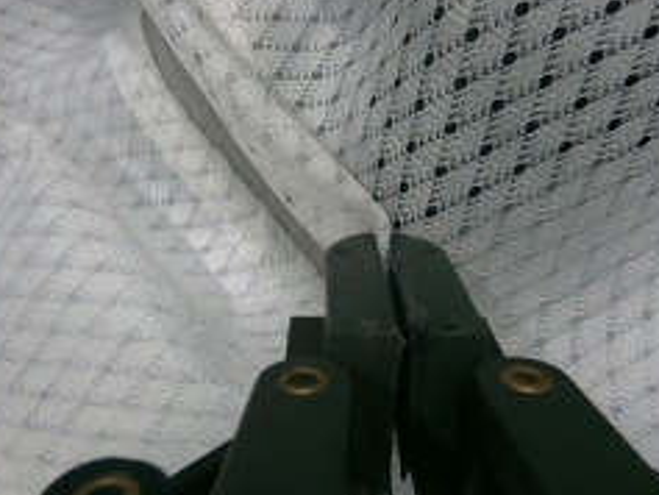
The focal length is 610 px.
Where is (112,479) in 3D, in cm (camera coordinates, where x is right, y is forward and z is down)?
(-2.2, 6.1, 2.4)

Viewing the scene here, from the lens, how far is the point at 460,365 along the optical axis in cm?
7.9

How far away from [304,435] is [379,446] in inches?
0.85

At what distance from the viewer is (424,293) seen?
0.291ft

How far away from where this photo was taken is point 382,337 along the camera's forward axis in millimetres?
79

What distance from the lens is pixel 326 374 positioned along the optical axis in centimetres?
7.4

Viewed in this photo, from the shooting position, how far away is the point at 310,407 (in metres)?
0.068

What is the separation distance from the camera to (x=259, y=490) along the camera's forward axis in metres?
0.056

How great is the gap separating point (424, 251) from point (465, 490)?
0.138 ft

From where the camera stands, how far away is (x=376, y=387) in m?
0.081

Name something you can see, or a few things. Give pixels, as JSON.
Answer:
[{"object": "mesh bag", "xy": [640, 126]}]

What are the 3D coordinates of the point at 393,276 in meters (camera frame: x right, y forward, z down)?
(0.011, 0.100, 0.005)

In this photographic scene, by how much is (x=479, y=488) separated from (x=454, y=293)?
0.090 feet

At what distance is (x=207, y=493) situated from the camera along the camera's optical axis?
68 millimetres
